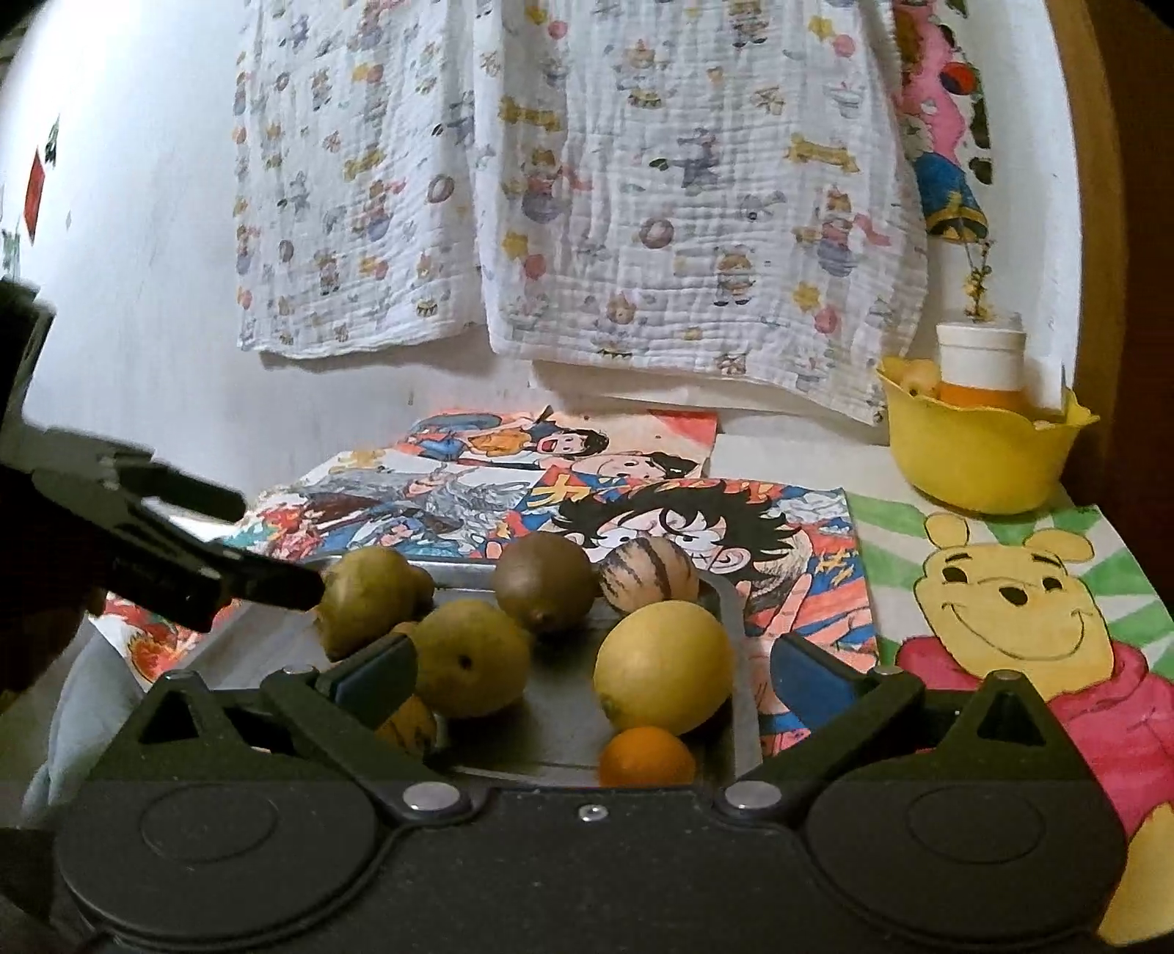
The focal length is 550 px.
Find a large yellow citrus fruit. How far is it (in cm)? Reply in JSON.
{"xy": [666, 664], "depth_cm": 20.5}
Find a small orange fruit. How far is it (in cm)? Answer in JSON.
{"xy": [646, 756], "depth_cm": 18.0}
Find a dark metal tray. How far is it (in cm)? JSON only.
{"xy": [548, 740], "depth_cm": 22.7}
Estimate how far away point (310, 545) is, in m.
0.407
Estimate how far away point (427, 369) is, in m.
0.705
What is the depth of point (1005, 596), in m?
0.288
